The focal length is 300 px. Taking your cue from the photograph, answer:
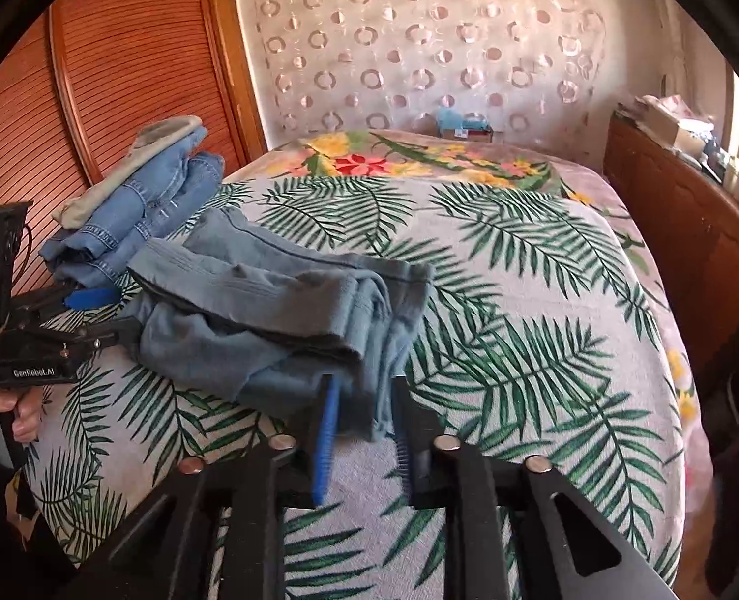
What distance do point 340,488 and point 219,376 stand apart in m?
0.09

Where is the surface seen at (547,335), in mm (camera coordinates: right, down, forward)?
(111, 21, 166)

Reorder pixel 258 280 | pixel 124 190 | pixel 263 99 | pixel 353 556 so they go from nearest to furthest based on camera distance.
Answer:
pixel 353 556 → pixel 258 280 → pixel 124 190 → pixel 263 99

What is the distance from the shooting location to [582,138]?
1350mm

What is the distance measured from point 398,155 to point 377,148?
0.321 ft

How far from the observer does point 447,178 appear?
917 millimetres

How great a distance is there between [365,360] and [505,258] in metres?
0.14

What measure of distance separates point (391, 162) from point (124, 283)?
99.8cm

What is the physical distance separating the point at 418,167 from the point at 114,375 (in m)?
1.05

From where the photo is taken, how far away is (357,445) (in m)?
0.13

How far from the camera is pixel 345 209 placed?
292 mm

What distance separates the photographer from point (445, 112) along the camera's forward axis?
5.226 ft

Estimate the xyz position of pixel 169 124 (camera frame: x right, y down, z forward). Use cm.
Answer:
(-27.7, -24.9, 30.4)

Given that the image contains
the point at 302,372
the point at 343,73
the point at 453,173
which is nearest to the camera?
the point at 302,372

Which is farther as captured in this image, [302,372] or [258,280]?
[258,280]

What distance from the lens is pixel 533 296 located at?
189 millimetres

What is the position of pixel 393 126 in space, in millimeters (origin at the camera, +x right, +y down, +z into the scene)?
(162, -1141, 1764)

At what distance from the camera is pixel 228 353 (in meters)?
0.15

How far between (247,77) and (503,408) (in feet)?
7.92

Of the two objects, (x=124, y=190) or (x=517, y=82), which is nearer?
(x=124, y=190)

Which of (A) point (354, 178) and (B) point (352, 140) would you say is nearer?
(A) point (354, 178)

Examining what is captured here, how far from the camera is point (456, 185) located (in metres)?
0.31

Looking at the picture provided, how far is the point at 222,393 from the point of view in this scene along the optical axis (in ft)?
0.48
